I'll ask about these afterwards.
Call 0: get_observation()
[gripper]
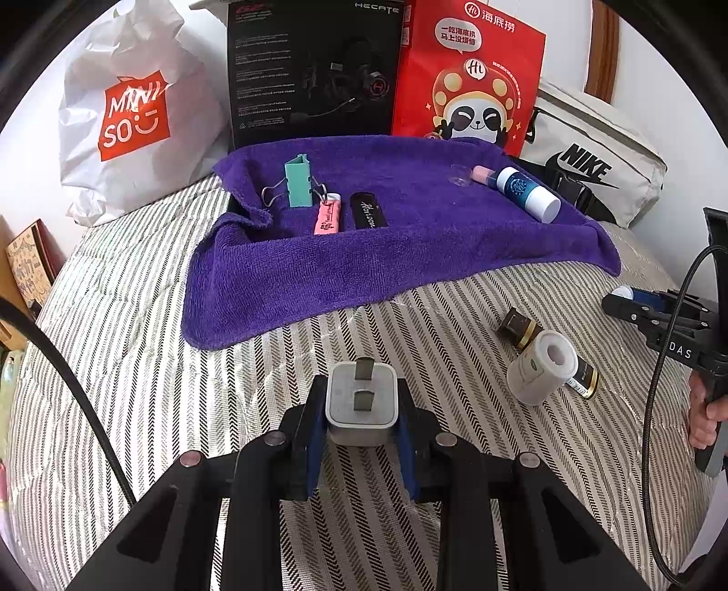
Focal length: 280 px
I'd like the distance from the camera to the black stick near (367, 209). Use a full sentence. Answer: From the lens, the black stick near (367, 209) is about 7.9 in away.
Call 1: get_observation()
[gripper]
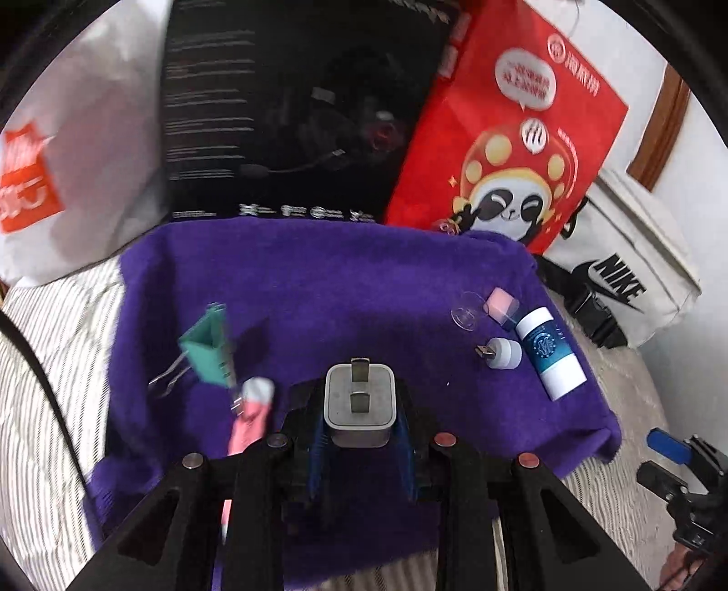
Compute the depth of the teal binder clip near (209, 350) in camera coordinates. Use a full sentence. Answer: Seen from the camera, the teal binder clip near (209, 350) lies at a depth of 4.4 in.
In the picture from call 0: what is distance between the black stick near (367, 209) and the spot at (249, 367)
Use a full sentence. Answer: The vector from the black stick near (367, 209) to the spot at (249, 367) has a length of 5.5 in.
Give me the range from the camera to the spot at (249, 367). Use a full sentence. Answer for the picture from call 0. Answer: From the lens, the spot at (249, 367) is about 5.2 in away.
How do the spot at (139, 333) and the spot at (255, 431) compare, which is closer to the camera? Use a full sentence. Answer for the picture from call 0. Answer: Of the spot at (139, 333) and the spot at (255, 431), the shallower in depth is the spot at (255, 431).
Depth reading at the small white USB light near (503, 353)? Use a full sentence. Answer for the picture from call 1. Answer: Looking through the camera, the small white USB light near (503, 353) is about 7.0 in away.
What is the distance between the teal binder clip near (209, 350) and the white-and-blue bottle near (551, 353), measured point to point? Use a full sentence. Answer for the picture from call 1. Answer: The segment joining the teal binder clip near (209, 350) and the white-and-blue bottle near (551, 353) has a length of 9.0 in.
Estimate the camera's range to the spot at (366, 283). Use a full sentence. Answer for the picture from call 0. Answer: Looking through the camera, the spot at (366, 283) is about 6.0 in away.
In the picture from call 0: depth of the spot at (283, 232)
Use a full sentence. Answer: In camera coordinates, the spot at (283, 232) has a depth of 7.7 in.
